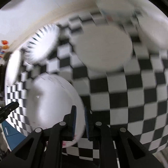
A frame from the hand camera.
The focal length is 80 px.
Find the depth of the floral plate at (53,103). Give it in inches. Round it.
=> It's roughly 6in from the lens.
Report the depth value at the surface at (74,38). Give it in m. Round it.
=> Estimated at 0.22m.
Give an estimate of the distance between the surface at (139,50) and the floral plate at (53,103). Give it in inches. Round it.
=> Roughly 10in.
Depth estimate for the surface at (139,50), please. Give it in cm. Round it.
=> Roughly 16cm from the viewpoint.
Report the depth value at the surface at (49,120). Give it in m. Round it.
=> 0.16m.
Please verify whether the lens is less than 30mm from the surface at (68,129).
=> No.
